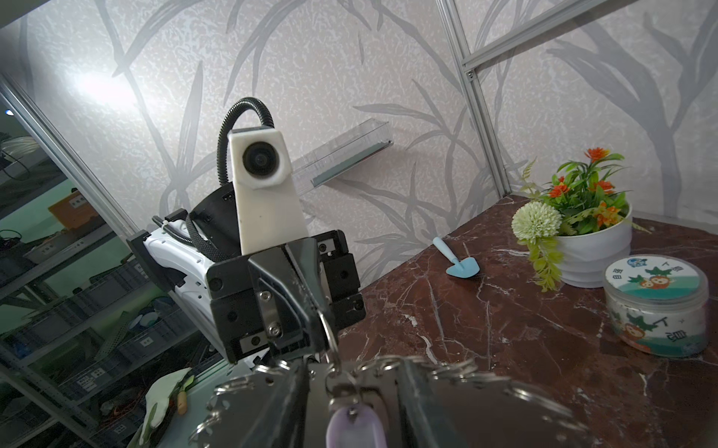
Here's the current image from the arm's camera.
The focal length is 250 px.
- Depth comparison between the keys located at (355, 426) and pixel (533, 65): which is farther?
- Pixel (533, 65)
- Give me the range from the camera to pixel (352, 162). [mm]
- 647 mm
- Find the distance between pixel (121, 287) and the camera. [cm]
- 178.7 cm
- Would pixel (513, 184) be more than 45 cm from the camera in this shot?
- Yes
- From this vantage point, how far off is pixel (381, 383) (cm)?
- 8.9 cm
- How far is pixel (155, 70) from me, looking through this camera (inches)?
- 24.3 in
